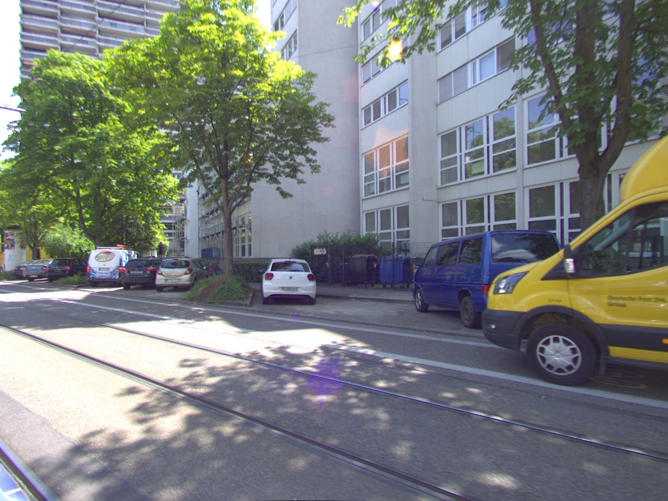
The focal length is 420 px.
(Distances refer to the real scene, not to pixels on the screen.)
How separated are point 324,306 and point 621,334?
9.69 m

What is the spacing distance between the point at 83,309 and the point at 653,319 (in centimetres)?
1367

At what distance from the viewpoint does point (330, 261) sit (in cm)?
2097

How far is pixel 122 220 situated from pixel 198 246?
11.0m

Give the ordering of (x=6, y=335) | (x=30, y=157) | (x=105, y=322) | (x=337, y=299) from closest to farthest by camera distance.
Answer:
(x=6, y=335) < (x=105, y=322) < (x=337, y=299) < (x=30, y=157)

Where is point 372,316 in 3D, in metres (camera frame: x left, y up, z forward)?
(-0.98, -1.66, 10.90)

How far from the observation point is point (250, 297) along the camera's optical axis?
52.1 feet

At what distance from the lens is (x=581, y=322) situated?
5053 millimetres

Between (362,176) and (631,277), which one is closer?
(631,277)

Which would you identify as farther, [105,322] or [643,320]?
[105,322]

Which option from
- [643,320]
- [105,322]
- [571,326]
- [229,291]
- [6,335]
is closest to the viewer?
[643,320]

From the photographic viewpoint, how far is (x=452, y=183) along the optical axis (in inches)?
935

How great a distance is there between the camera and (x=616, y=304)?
180 inches

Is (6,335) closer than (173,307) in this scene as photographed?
Yes

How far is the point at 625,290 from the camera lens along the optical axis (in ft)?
14.9

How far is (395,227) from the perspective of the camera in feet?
79.8

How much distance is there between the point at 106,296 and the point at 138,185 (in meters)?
13.8

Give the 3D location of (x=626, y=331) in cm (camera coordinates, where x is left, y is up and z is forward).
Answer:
(-304, -82, 455)

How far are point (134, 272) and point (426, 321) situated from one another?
1457cm

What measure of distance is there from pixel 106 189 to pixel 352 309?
18.6 metres

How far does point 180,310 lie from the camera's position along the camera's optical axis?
1241 cm

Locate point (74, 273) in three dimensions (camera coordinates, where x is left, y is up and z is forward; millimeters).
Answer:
(16727, -1432, 25932)

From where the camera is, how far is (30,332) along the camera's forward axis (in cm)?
841
